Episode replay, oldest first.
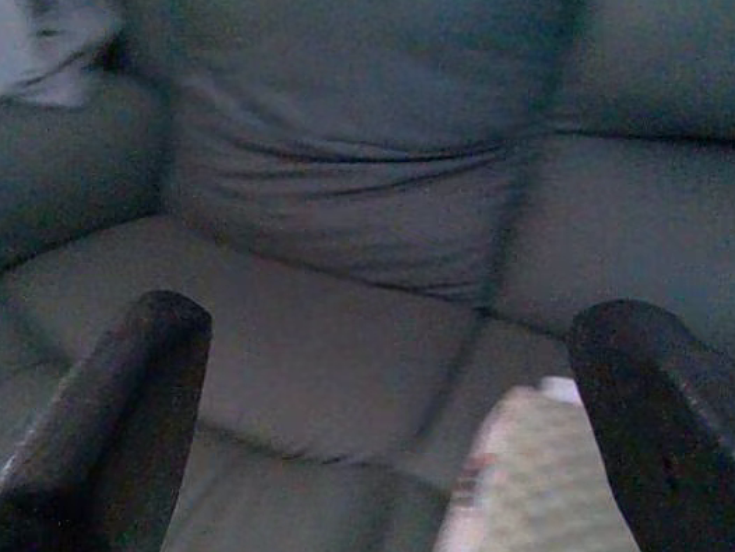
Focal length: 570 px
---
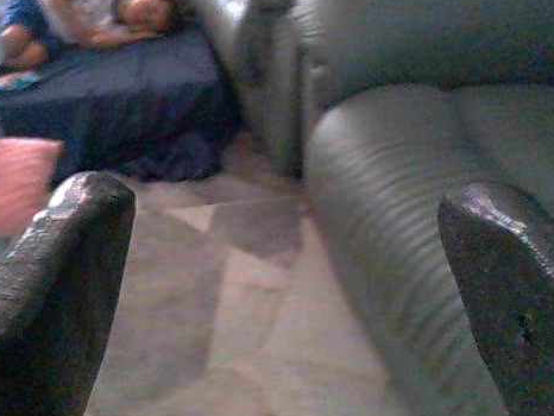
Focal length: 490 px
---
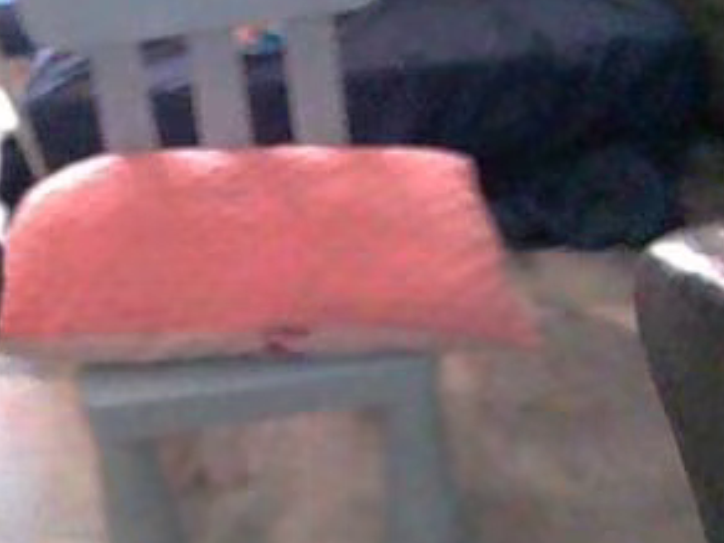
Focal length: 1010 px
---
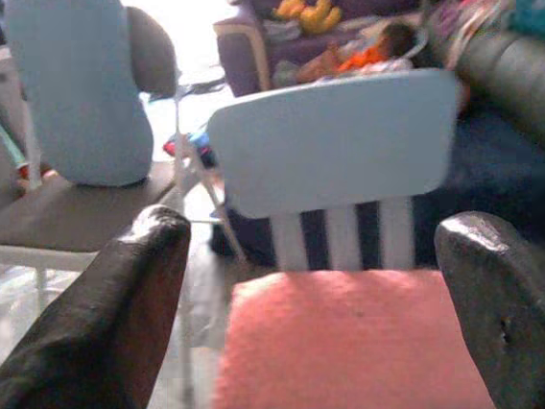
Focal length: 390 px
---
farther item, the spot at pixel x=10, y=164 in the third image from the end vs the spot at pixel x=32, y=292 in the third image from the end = The spot at pixel x=10, y=164 in the third image from the end.
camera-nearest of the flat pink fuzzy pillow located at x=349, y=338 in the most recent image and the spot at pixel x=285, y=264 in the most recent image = The flat pink fuzzy pillow located at x=349, y=338 in the most recent image.
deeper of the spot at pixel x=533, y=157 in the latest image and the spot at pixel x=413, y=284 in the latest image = The spot at pixel x=533, y=157 in the latest image.
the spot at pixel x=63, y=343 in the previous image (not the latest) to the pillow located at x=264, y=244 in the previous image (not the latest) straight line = 17 cm.
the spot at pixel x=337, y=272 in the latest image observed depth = 63 cm.
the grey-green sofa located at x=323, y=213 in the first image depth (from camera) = 75 cm.
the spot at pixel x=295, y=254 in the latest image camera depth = 65 cm.
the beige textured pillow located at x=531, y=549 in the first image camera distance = 36 cm.
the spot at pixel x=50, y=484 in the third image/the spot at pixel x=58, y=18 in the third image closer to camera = The spot at pixel x=58, y=18 in the third image.
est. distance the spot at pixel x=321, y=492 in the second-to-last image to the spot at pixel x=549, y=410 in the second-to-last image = 26 cm.
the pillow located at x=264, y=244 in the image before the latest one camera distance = 80 cm.
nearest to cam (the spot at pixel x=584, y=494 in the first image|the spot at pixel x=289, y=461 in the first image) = The spot at pixel x=584, y=494 in the first image.
